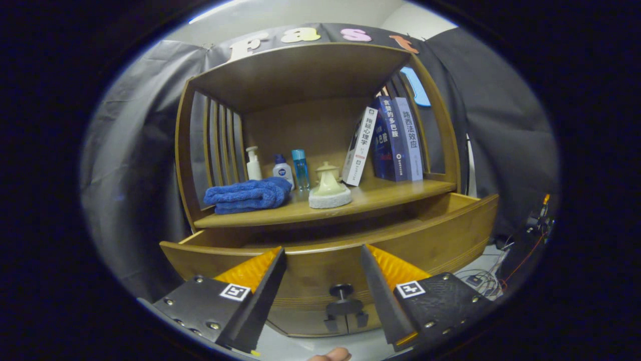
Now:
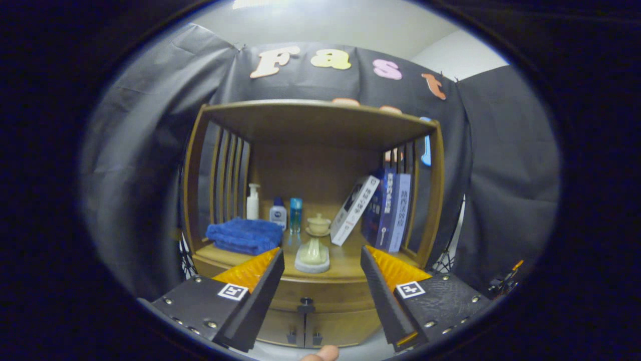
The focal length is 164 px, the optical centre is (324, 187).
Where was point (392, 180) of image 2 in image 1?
[390, 105]
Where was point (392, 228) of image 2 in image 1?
[407, 153]
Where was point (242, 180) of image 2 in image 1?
[238, 150]
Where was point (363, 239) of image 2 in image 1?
[379, 179]
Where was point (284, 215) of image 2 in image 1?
[289, 173]
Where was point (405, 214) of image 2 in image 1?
[416, 136]
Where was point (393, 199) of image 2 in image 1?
[397, 122]
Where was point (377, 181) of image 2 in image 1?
[375, 110]
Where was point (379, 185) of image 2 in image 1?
[378, 112]
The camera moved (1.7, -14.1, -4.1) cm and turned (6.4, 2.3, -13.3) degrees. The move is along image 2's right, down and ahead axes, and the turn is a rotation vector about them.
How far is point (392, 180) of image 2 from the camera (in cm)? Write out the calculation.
Same point in image 1: (390, 105)
Lens distortion: too large to triangulate
Depth ≈ 44.6 cm
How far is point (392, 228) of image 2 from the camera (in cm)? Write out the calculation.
Same point in image 1: (407, 153)
Lens distortion: too large to triangulate
Depth ≈ 43.2 cm
